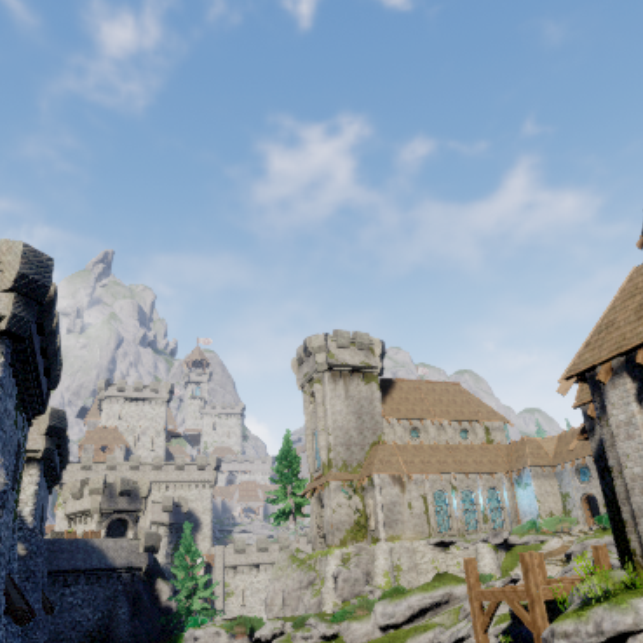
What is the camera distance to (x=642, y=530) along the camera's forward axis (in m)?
14.1

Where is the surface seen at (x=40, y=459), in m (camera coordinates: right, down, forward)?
(-17.64, 8.91, 36.44)

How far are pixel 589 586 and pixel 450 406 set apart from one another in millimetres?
46801

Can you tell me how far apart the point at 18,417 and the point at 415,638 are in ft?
83.3

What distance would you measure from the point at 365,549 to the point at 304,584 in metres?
6.39

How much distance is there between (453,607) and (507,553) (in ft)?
40.5

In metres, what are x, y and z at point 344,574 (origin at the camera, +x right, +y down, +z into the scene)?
(2.02, 20.82, 44.71)

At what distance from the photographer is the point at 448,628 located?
31120 mm

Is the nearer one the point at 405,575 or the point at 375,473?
the point at 405,575

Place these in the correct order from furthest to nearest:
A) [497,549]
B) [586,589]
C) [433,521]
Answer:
[433,521] → [497,549] → [586,589]

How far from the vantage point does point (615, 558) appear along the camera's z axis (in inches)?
1414

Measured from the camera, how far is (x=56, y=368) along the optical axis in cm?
2771

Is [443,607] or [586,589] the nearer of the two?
[586,589]

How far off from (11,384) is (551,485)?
154 feet

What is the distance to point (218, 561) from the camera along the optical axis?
71207 millimetres

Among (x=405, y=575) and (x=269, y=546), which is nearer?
(x=405, y=575)

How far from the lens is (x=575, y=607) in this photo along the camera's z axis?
42.9 ft

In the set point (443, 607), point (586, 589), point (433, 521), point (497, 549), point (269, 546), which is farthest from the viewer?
point (269, 546)

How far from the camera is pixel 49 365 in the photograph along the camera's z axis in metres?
26.5

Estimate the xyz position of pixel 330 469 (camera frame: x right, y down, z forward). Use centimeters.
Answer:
(101, 1391, 5113)

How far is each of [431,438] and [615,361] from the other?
137 feet

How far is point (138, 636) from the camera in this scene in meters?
50.2

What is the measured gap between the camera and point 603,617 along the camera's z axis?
39.7 ft
